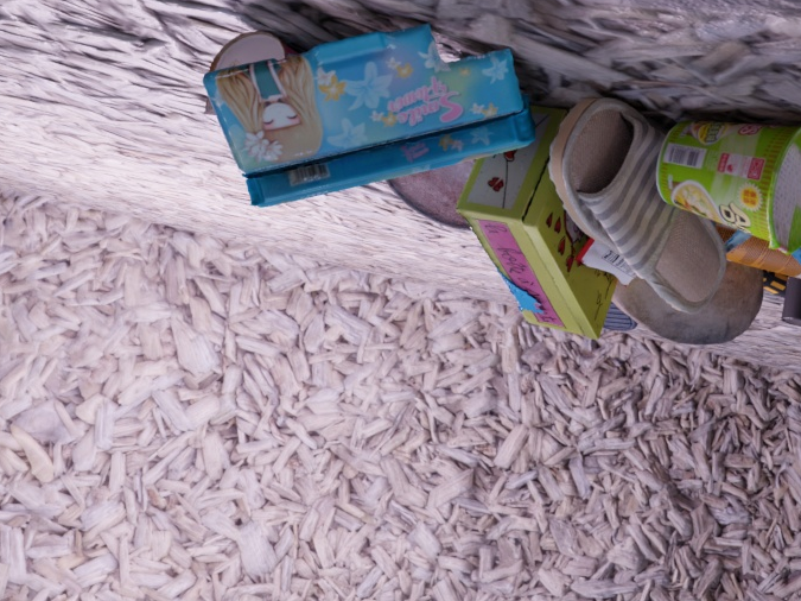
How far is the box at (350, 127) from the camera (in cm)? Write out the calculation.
Edge pixels: (220, 125), (513, 62)
Actual span across the view ≈ 23.0 cm
Span in pixels = sqrt((513 - 220)^2 + (125 - 62)^2) = 300 px
Focal length ≈ 1090 px
Depth = focal length * actual span / span in pixels = 1090 * 23.0 / 300 = 83.6 cm
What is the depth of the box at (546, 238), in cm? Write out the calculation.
Edge pixels: (531, 108), (600, 335)
Actual span across the view ≈ 21.3 cm
Span in pixels = sqrt((600 - 531)^2 + (335 - 108)^2) = 237 px
Depth = focal length * actual span / span in pixels = 1090 * 21.3 / 237 = 98.0 cm
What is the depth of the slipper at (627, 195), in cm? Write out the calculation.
Edge pixels: (559, 127), (724, 277)
Actual span across the view ≈ 18.6 cm
Span in pixels = sqrt((724 - 559)^2 + (277 - 127)^2) = 223 px
Depth = focal length * actual span / span in pixels = 1090 * 18.6 / 223 = 90.9 cm
